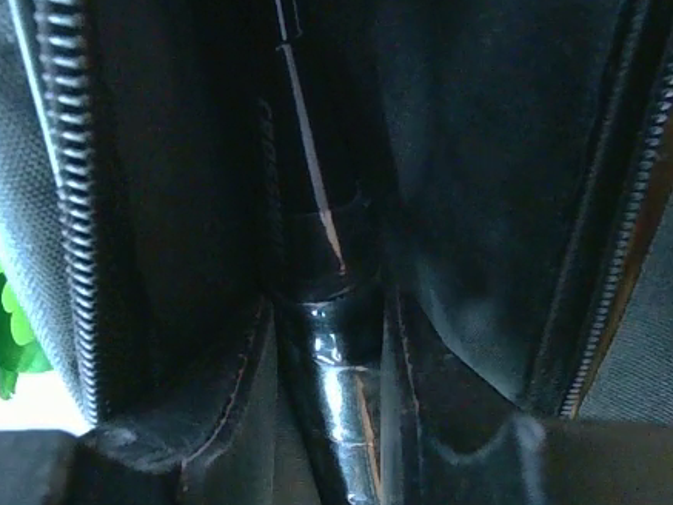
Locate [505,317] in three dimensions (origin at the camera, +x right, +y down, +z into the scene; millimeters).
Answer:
(31, 12, 122)

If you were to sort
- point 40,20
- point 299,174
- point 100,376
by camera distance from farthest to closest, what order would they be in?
point 299,174 > point 100,376 > point 40,20

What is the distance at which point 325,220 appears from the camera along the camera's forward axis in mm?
119

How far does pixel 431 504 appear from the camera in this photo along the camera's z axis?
0.062 m

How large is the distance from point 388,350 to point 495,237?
0.092 ft

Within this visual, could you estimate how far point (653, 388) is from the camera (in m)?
0.113

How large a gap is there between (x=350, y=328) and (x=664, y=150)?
0.210ft

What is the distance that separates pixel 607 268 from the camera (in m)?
0.105

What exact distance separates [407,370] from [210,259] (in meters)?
0.038

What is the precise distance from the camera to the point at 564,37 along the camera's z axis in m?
0.088

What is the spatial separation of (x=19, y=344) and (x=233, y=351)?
0.205 m

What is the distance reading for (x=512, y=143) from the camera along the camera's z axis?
0.102m

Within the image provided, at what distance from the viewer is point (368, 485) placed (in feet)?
0.486

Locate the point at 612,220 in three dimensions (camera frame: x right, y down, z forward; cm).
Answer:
(4.2, -0.5, 10.0)

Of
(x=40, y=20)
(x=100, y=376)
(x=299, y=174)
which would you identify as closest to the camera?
(x=40, y=20)

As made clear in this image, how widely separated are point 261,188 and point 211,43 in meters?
0.030

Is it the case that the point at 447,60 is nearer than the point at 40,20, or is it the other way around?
the point at 40,20

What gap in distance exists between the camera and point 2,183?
8.3cm

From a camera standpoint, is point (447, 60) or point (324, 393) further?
point (324, 393)

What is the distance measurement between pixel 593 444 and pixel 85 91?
0.212 ft

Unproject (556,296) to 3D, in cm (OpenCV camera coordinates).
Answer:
(3.7, 0.7, 11.2)

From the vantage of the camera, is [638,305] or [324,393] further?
[324,393]

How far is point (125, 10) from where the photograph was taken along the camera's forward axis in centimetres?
7.7
